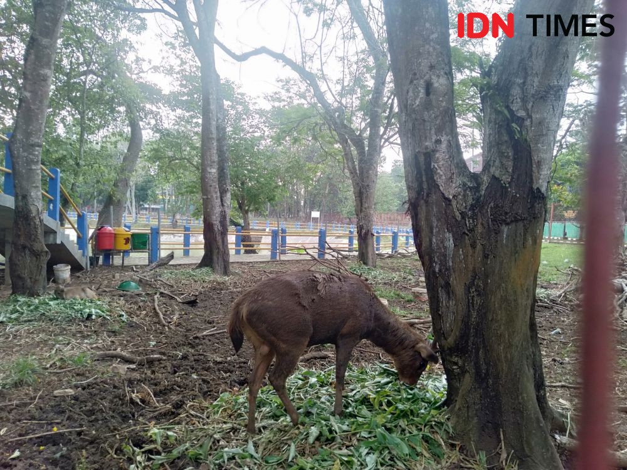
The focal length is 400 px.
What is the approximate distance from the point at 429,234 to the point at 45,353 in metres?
4.04

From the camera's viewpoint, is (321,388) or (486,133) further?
(321,388)

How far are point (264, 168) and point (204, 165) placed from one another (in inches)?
381

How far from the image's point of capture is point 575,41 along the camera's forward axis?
2348mm

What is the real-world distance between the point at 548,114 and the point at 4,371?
4.74 m

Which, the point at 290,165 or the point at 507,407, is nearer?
the point at 507,407

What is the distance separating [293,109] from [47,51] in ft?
28.0

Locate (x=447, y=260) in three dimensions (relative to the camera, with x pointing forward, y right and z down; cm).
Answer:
(258, 87, 16)

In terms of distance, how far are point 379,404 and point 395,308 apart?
4.09 meters

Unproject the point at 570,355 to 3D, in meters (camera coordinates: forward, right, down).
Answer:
(4.43, 2.84, 1.33)

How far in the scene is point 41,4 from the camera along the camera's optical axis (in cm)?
600

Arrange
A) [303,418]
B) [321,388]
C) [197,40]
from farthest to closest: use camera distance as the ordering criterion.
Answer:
1. [197,40]
2. [321,388]
3. [303,418]

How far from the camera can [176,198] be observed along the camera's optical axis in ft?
138

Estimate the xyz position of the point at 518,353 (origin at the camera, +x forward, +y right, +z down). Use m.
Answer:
(2.45, 1.26, 0.72)

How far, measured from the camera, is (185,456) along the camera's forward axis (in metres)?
2.54

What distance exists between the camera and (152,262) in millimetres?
11930

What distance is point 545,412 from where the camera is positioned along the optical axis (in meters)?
2.60

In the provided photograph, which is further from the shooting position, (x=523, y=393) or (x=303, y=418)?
(x=303, y=418)

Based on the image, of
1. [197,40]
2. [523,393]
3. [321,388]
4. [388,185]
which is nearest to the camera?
[523,393]

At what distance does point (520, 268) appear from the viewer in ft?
8.00

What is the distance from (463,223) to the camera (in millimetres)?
2510

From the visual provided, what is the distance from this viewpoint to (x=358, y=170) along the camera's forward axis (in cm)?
1168

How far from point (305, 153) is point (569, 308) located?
1167 inches
